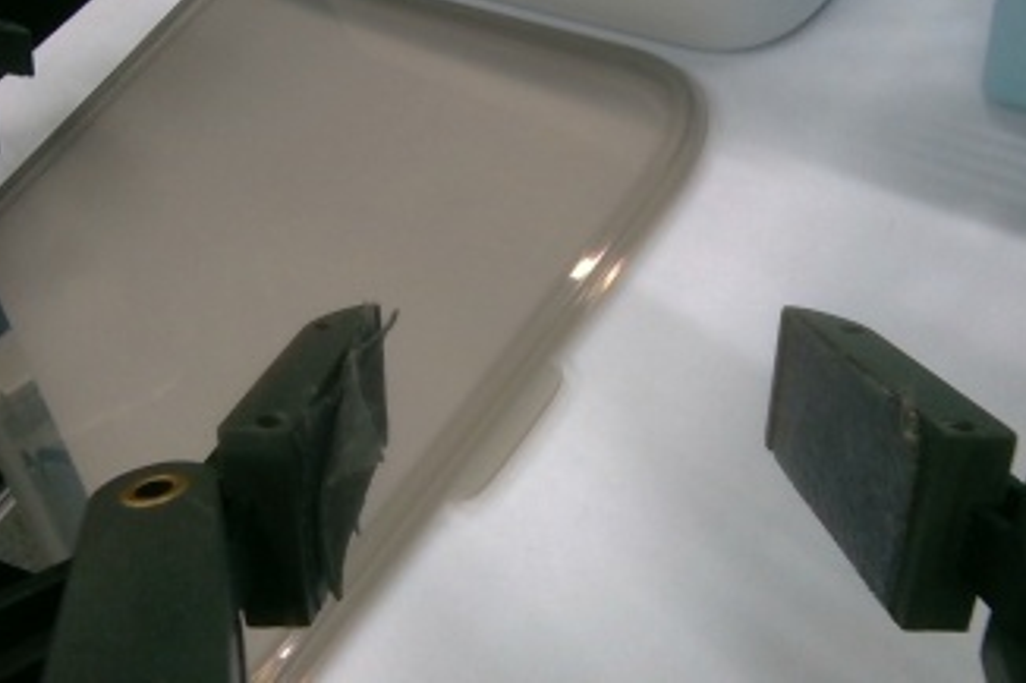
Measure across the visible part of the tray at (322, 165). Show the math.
Physical size ≈ 24.2 cm
Opposite edges: (45, 552), (525, 23)
Apparent size = sqrt((525 - 45)^2 + (552 - 23)^2) = 714 px
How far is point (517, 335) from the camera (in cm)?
19.0
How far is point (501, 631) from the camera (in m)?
0.155
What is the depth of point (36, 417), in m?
0.254
